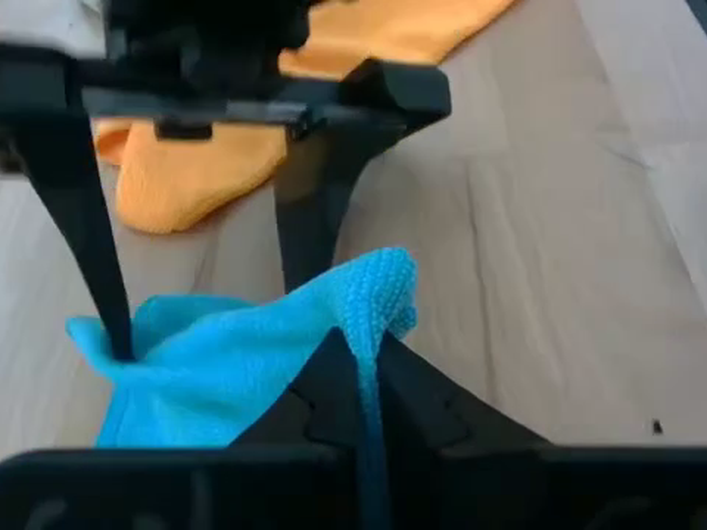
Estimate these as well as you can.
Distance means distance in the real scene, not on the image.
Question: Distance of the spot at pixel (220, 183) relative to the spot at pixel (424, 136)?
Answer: 99mm.

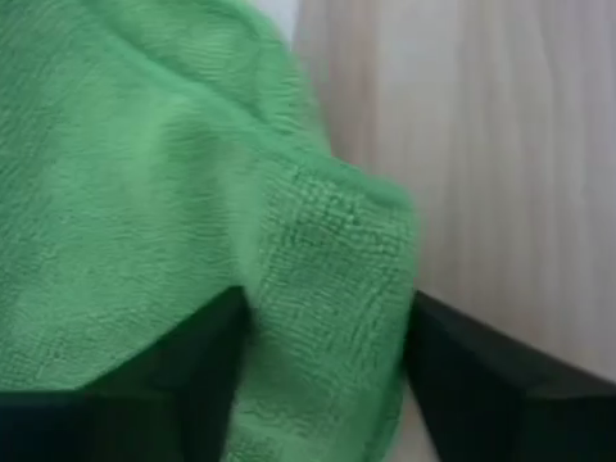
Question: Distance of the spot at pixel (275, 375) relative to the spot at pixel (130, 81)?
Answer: 82mm.

